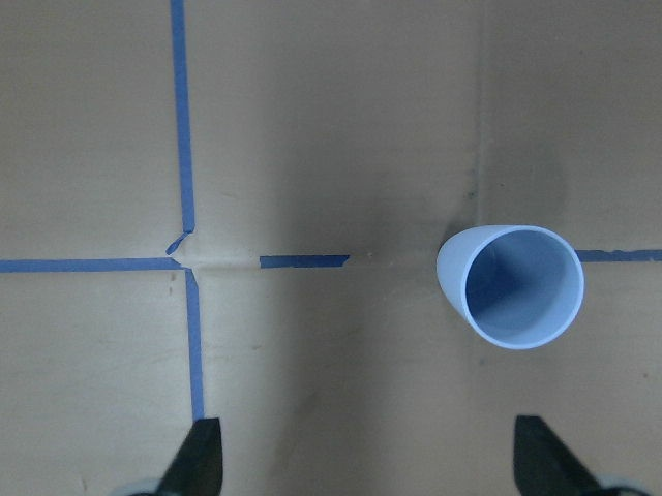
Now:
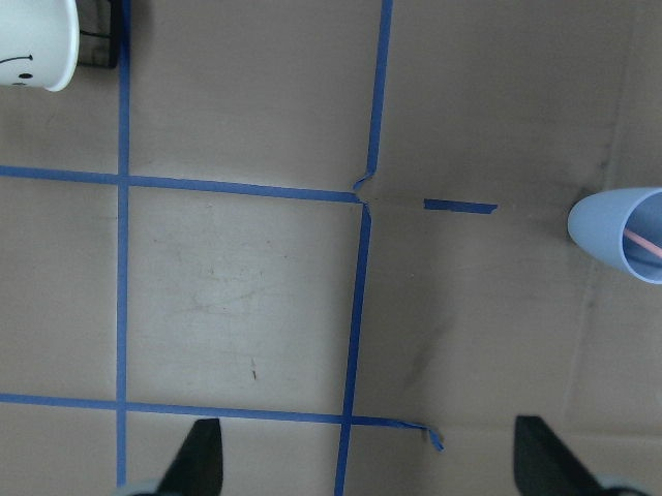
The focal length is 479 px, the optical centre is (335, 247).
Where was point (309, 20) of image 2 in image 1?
[87, 58]
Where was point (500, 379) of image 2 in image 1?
[383, 462]
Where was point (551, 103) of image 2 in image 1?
[397, 128]
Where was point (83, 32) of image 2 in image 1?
out of view
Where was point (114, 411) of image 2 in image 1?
out of view
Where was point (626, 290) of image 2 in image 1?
hidden
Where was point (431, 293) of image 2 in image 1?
[285, 368]
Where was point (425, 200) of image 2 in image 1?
[261, 258]
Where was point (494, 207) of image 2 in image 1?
[346, 257]
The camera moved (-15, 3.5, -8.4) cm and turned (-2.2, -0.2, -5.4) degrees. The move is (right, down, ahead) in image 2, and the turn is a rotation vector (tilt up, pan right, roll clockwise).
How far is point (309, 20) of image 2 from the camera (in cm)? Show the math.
In image 1: (87, 58)
Lens distortion: small
Corrected for the turn = (87, 58) rotated by (2.2, 0.2, 5.4) degrees = (105, 14)
Shift in x = 105 - 309 = -204 px
Pixels from centre = 105 - 335 = -230 px
Depth = (focal length · move right - pixels from centre · move ahead) / shift = (479 · (-15) - (-230) · (-8.4)) / (-204) = (-7185 - 1932) / (-204) = -9117 / (-204) = 44.7 cm
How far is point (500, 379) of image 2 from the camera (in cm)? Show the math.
In image 1: (383, 462)
Lens distortion: small
Corrected for the turn = (383, 462) rotated by (2.2, 0.2, 5.4) degrees = (365, 444)
Shift in x = 365 - 500 = -135 px
Pixels from centre = 365 - 335 = 30 px
Depth = (focal length · move right - pixels from centre · move ahead) / shift = (479 · (-15) - 30 · (-8.4)) / (-135) = (-7185 - (-252)) / (-135) = -6933 / (-135) = 51.4 cm
